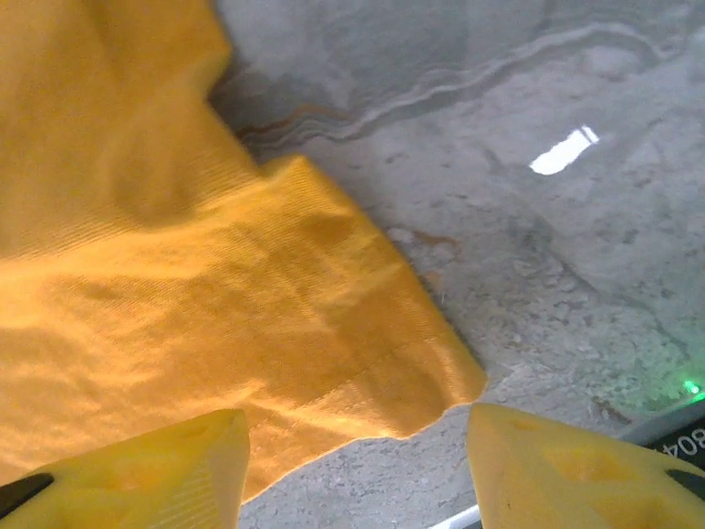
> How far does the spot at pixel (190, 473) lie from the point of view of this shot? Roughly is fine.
0.06 meters
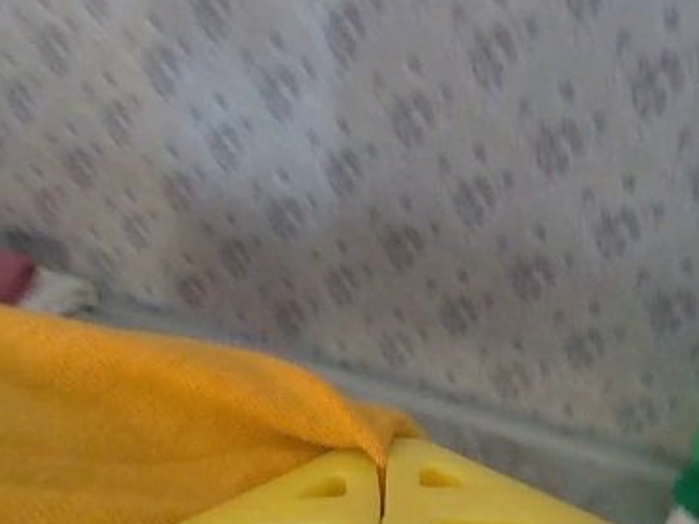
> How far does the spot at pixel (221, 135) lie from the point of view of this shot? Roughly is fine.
0.67 meters
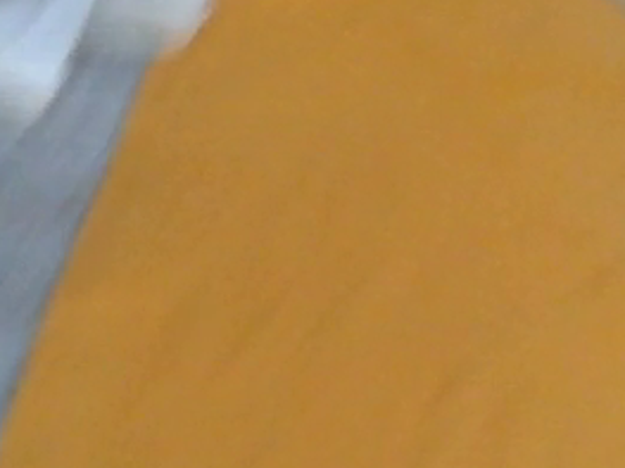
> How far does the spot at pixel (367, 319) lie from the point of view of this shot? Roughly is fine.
0.32 meters
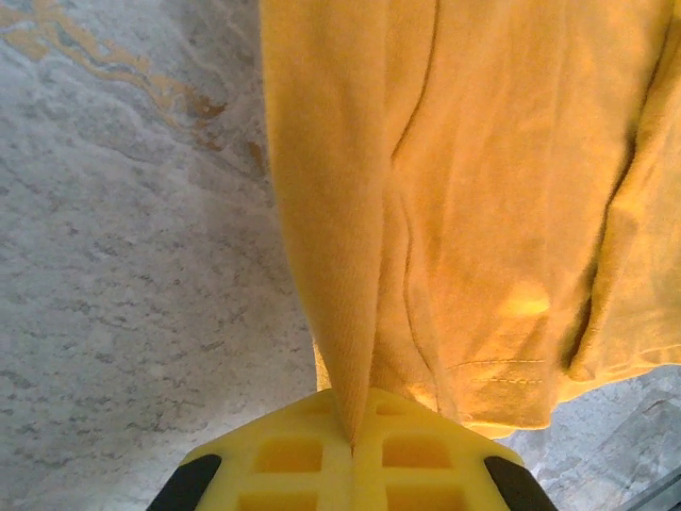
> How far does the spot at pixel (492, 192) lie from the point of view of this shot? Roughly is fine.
0.13 meters
